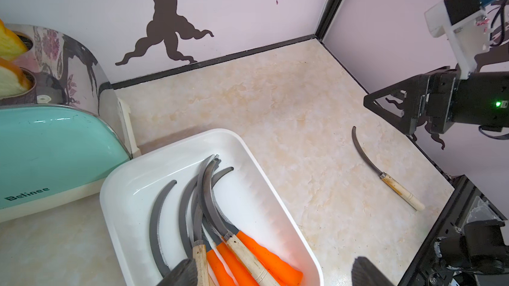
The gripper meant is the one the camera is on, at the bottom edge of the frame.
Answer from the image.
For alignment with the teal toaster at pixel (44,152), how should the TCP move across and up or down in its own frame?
left 11.2in / down 0.9in
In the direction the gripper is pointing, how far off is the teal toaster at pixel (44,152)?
6.4in
